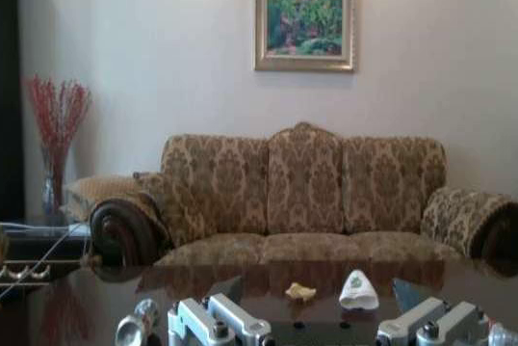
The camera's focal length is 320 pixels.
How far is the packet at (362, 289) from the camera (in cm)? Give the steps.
True size ≈ 8.2 cm
Edge pixels: (343, 289), (374, 289)
Size in pixels = 374 - 343 = 31 px
Depth = focal length × true size / size in pixels = 320 × 8.2 / 31 = 84.6 cm
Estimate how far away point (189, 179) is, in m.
2.187
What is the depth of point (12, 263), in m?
1.670
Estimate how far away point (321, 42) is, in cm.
255.9
